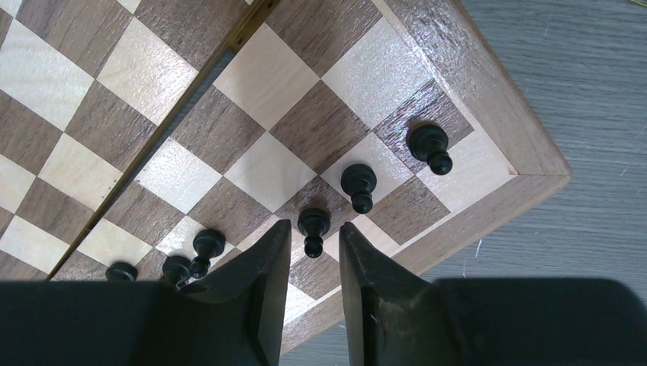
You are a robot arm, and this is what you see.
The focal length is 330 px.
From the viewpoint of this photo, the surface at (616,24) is 5 inches away.
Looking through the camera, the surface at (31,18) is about 5 inches away.
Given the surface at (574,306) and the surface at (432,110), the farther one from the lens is the surface at (432,110).
